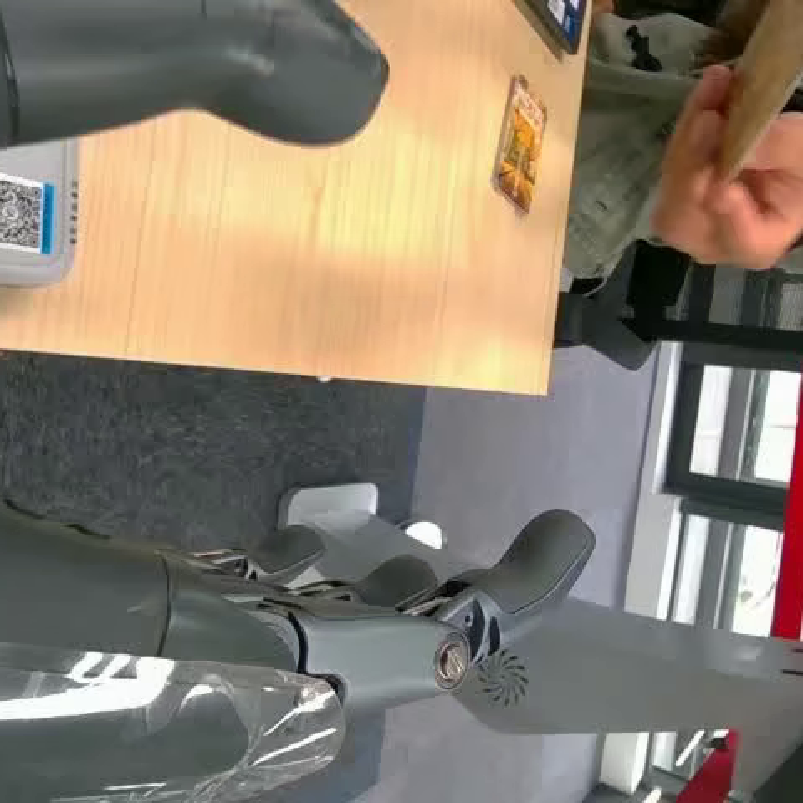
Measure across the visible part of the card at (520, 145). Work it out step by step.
Actual size ≈ 8.8 cm
Opposite edges: (511, 199), (530, 90)
Size in the image = √((530 − 511)² + (199 − 90)²) = 111 px
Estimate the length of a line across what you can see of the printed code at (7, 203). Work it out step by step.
Actual size ≈ 2.3 cm
Opposite edges: (1, 246), (11, 177)
Size in the image = √((11 − 1)² + (246 − 177)²) = 70 px
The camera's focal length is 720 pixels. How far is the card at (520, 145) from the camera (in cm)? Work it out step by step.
Depth = focal length × actual size ÷ size in the image = 720 × 8.8 ÷ 111 = 57.1 cm
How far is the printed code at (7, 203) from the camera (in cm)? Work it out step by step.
Depth = focal length × actual size ÷ size in the image = 720 × 2.3 ÷ 70 = 23.7 cm
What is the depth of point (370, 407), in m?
1.819
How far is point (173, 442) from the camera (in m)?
1.333
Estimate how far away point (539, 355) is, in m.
0.639
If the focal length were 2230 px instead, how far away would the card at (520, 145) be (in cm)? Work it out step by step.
Depth = focal length × actual size ÷ size in the image = 2230 × 8.8 ÷ 111 = 176.8 cm
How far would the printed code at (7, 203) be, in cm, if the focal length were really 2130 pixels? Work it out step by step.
Depth = focal length × actual size ÷ size in the image = 2130 × 2.3 ÷ 70 = 70.0 cm
